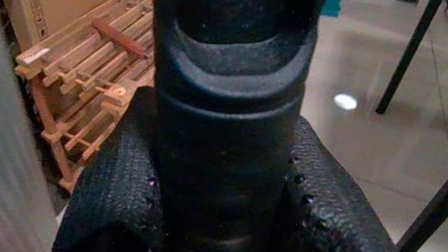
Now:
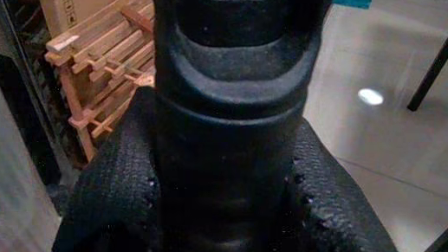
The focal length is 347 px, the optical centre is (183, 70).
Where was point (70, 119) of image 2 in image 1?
[43, 133]
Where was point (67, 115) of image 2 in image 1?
[39, 129]
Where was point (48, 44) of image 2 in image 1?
[18, 58]
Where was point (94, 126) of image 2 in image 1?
[68, 138]
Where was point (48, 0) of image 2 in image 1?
[18, 13]
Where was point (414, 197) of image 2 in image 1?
[385, 197]
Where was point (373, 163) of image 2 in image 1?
[345, 166]
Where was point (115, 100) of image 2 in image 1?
[89, 113]
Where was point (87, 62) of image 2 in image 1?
[57, 75]
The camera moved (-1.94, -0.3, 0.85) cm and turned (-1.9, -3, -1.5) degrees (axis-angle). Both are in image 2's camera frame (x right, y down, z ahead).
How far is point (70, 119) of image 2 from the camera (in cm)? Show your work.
In image 1: (43, 133)
Lens distortion: small
With the camera's turn undone = (43, 133) rotated by (1.9, 3, 1.5) degrees = (63, 117)
Parallax in x = 63 − 70 = -7 px, too small to triangulate
Depth ≈ 77.5 cm
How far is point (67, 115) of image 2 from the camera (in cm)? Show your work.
In image 1: (39, 129)
Lens distortion: small
With the camera's turn undone = (39, 129) rotated by (1.9, 3, 1.5) degrees = (59, 113)
Parallax in x = 59 − 67 = -8 px, too small to triangulate
Depth ≈ 79.1 cm
